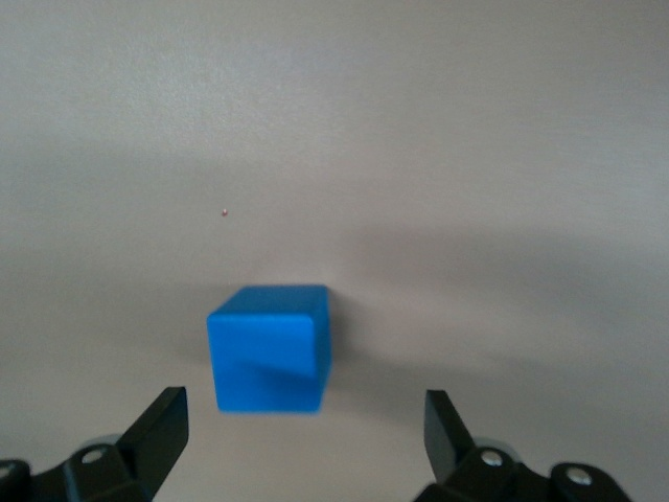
Depth ordering question: the spot at pixel (243, 481) in front of the spot at pixel (569, 128) relative to the camera? (yes/no) no
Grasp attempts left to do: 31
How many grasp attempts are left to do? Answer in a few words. 31 grasp attempts
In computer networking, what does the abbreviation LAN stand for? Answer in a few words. Local area network
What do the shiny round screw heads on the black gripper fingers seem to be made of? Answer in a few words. Silvery metal
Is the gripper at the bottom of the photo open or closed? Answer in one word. Open
As seen in the photo, which lies farther from the camera: the spot at pixel (584, 233) or the spot at pixel (214, 449)? Use a full sentence. Seen from the camera, of the spot at pixel (584, 233) and the spot at pixel (214, 449) the further one is the spot at pixel (214, 449).
how much behind the blue block located at (270, 350) is the spot at pixel (432, 319)
Use a full sentence. The depth gap between the blue block located at (270, 350) and the farther spot at pixel (432, 319) is 4.1 cm.
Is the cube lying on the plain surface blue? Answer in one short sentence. Yes, the cube is blue.
